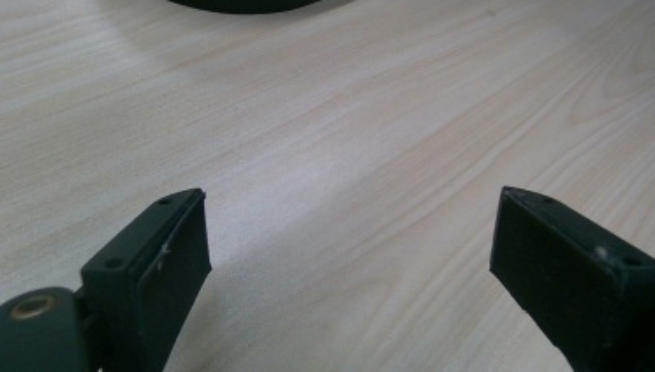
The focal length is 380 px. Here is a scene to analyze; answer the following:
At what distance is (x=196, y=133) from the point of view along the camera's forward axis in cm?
14.7

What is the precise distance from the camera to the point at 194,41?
166 mm

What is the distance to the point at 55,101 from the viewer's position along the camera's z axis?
0.137 m

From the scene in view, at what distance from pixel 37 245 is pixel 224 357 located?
68mm

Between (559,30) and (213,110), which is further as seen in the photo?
(559,30)

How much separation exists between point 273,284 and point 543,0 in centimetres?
25.6

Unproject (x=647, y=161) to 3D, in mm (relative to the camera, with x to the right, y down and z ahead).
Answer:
(171, -13, 209)

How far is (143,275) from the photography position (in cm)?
6.5

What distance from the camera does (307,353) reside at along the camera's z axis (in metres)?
0.122

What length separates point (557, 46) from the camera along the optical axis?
9.31 inches

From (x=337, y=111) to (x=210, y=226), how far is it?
75 mm

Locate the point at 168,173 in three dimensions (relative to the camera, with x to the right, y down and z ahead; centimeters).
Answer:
(-5.8, -0.4, 13.6)

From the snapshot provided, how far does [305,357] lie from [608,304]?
3.35 inches

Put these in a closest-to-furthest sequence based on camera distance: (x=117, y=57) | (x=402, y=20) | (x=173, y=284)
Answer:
(x=173, y=284), (x=117, y=57), (x=402, y=20)

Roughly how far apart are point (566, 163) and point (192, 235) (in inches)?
7.21

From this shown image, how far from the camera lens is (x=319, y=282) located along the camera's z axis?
13.3 centimetres

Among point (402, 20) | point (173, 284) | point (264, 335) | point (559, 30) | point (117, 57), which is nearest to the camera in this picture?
point (173, 284)

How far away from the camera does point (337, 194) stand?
151 mm

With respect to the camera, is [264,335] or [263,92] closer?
[264,335]

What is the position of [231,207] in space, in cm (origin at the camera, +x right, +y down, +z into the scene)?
(-3.5, 0.8, 13.7)

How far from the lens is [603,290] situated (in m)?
0.066

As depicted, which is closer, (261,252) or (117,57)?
(261,252)

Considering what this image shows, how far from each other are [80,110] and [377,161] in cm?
11.7
